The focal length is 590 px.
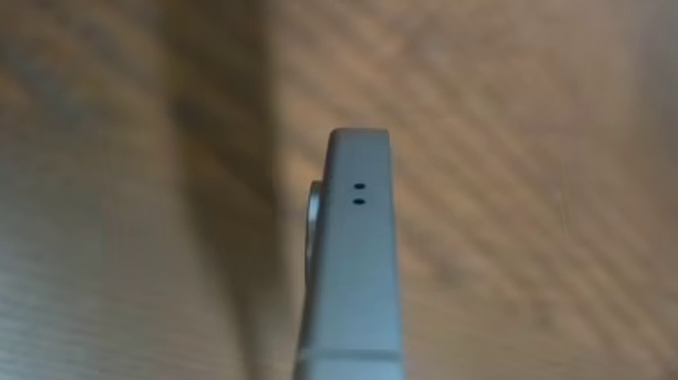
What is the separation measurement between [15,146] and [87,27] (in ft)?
0.110

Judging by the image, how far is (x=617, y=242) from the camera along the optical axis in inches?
12.57

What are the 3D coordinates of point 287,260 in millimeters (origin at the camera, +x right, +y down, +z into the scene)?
(-17, 24, 196)

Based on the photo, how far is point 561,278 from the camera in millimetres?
298

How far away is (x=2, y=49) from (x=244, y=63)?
6.0 cm

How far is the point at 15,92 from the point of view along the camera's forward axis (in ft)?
0.448

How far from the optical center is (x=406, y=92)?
20.4 cm

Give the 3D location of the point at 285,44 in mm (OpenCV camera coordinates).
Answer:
(-16, -42, 172)

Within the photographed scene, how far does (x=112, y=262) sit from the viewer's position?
16.2 cm

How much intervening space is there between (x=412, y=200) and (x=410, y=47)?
5.6 centimetres

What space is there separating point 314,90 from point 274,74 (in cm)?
1.5

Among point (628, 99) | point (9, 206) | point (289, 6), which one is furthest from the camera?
point (628, 99)

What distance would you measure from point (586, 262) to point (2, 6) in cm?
28.2

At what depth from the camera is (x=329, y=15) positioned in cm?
17.8

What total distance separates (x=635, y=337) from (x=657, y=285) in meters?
0.037

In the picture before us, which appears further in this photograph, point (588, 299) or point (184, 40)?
point (588, 299)

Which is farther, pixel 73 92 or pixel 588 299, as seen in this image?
pixel 588 299

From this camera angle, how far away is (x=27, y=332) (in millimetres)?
154

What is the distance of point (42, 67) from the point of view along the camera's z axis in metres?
0.138

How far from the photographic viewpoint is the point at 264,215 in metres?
0.185

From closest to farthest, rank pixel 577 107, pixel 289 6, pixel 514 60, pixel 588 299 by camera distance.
pixel 289 6 < pixel 514 60 < pixel 577 107 < pixel 588 299

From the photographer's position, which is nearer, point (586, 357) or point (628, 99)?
point (628, 99)

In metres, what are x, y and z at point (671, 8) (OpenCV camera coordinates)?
(0.157, -0.086, 0.280)
